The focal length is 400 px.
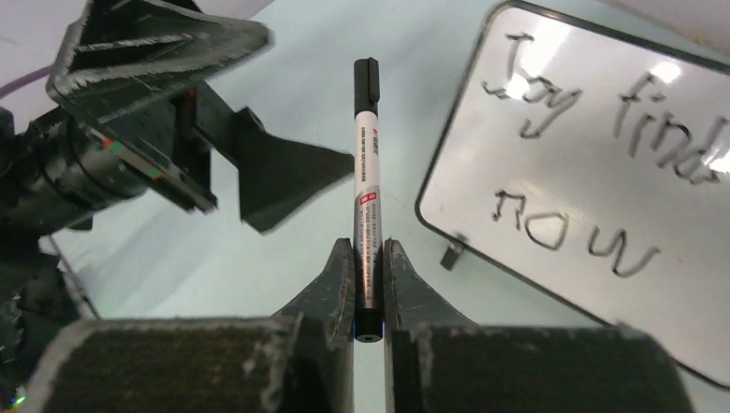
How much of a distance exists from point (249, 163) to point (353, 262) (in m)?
0.173

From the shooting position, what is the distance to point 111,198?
0.239 meters

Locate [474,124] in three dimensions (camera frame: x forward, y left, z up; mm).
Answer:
(341, -94, 70)

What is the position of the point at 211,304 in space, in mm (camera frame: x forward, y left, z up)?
(417, 159, -101)

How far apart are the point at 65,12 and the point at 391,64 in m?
0.406

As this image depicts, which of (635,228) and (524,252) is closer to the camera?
(635,228)

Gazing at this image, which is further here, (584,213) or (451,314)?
(584,213)

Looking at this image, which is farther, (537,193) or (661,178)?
(537,193)

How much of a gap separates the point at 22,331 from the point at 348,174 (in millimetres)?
335

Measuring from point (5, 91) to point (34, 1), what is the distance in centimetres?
12.1

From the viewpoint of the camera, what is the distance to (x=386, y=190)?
0.445 m

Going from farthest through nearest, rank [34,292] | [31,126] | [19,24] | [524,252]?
[19,24]
[34,292]
[524,252]
[31,126]

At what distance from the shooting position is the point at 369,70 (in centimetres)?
19.3

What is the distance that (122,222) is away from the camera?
0.479 metres

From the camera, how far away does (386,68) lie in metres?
0.523

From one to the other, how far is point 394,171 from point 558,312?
21.8cm

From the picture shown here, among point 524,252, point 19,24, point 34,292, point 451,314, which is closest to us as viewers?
point 451,314

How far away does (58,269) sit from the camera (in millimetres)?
460

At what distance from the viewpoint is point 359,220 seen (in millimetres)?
144

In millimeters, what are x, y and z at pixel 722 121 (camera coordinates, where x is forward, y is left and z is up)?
(254, -233, 55)

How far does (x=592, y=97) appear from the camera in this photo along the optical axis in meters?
0.288

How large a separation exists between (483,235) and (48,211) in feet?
1.063

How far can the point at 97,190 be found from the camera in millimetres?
232
